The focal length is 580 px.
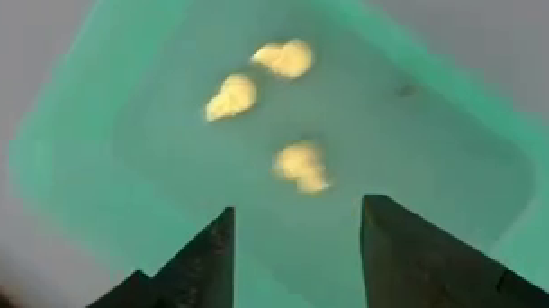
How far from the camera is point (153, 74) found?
0.855ft

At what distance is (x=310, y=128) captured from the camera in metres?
0.25

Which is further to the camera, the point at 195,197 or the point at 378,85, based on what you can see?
the point at 195,197

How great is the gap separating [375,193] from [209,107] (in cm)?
8.0

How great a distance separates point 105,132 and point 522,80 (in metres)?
0.18

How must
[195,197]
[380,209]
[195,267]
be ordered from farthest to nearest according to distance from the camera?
[195,197] > [380,209] > [195,267]

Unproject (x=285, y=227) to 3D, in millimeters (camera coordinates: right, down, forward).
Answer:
(4, 33, 263)

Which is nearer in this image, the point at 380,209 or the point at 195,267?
the point at 195,267

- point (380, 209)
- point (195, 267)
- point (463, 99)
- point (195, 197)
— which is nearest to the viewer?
point (195, 267)

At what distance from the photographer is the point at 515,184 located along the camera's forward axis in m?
0.24

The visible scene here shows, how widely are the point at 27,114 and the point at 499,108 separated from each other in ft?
0.70

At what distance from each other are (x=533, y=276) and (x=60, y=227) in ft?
0.70

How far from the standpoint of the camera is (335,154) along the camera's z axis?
254 mm

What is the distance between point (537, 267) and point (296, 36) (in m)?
0.14

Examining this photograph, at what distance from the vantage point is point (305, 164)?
0.826 ft

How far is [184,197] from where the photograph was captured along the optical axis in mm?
268

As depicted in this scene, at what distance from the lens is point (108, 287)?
28.4 cm

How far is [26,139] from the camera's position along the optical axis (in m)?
0.28

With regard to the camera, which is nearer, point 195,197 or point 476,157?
point 476,157

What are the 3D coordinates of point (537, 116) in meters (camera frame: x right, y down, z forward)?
(0.104, -0.015, 0.240)

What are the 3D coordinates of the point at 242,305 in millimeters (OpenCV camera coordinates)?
(-16, 70, 273)

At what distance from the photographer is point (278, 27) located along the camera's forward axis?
248 mm

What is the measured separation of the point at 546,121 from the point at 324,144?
0.289 feet
